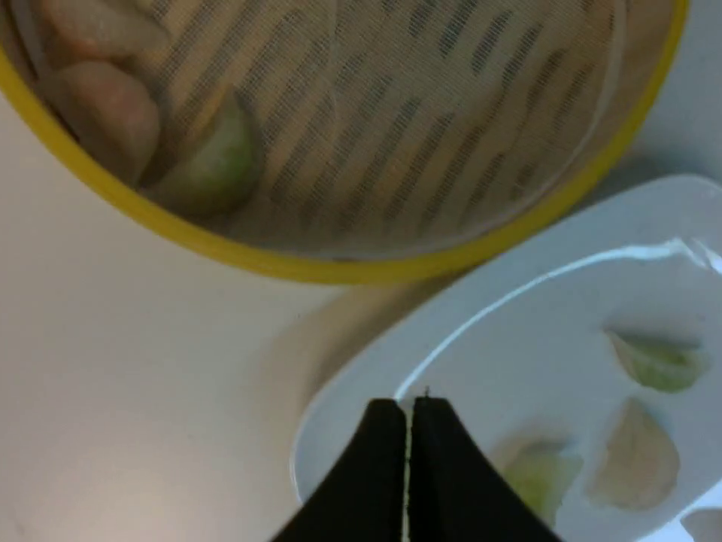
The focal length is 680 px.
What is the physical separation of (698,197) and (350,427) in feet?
0.594

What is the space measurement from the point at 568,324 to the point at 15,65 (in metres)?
0.225

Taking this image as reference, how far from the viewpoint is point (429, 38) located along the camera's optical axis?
10.15 inches

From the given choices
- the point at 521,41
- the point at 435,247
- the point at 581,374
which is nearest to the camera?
the point at 435,247

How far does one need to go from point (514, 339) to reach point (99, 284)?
169 millimetres

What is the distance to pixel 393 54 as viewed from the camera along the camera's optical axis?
0.254 metres

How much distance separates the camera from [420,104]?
256 mm

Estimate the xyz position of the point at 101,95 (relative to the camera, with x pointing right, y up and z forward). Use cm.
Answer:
(-8.2, 5.5, 22.1)

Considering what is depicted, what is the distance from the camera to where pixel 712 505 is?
0.992 feet

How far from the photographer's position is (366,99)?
0.251 meters

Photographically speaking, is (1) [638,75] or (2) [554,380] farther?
(2) [554,380]

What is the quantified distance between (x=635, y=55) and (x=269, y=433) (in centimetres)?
20.5

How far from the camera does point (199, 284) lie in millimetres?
275

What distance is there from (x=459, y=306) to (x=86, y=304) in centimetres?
14.7

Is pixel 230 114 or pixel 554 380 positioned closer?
pixel 230 114

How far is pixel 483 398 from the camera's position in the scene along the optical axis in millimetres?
285

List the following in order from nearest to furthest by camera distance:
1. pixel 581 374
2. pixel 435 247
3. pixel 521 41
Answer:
1. pixel 435 247
2. pixel 521 41
3. pixel 581 374

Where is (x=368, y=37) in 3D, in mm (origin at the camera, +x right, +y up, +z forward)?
(3, 86, 252)

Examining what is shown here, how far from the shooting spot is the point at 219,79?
0.242 meters

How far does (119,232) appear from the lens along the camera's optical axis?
0.271 metres

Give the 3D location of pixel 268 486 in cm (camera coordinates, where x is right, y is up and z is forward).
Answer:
(-3.7, -8.7, 27.5)

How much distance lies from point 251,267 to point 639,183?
0.635 ft

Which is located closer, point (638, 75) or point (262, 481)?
point (638, 75)
